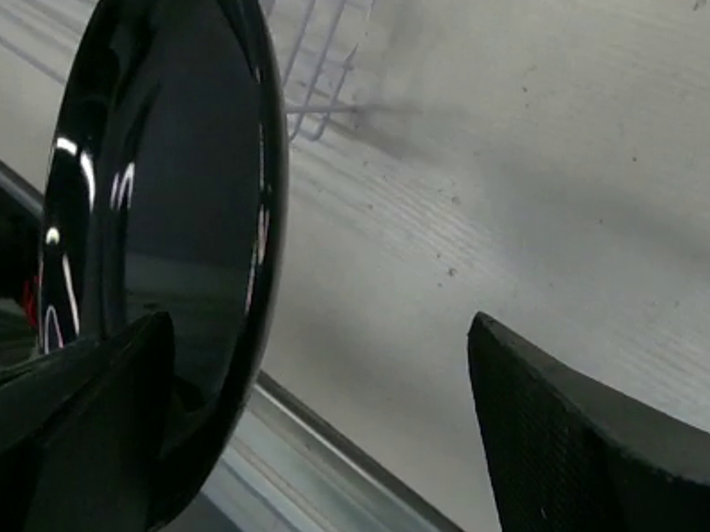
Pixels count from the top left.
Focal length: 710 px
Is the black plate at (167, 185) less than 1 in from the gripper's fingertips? nope
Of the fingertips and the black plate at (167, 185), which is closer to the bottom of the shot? the fingertips
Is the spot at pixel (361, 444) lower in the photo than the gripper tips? yep
